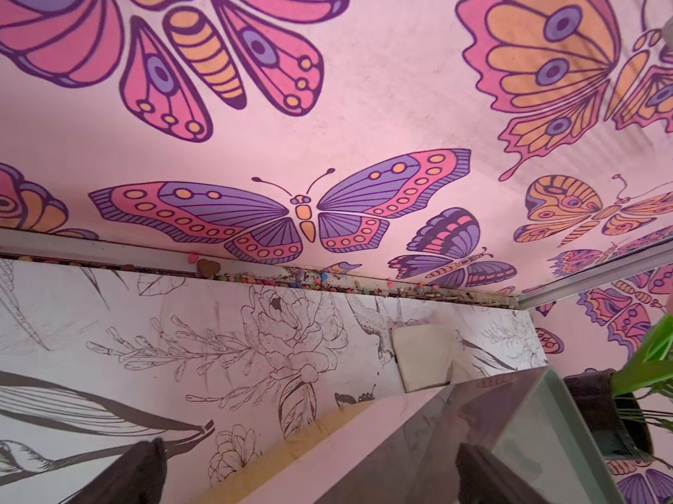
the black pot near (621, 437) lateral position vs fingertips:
right 334 millimetres
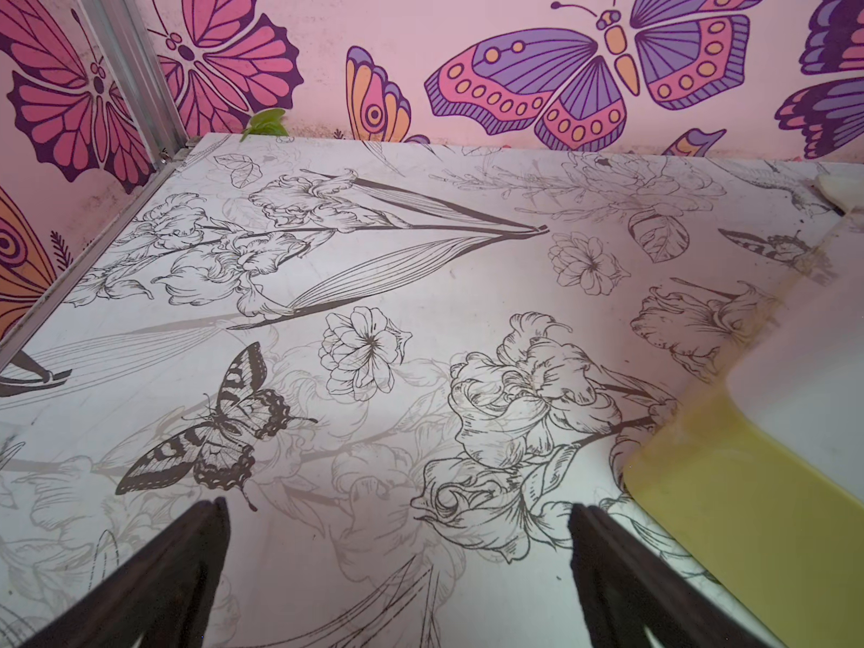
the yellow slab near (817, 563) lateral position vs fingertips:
right 131 millimetres
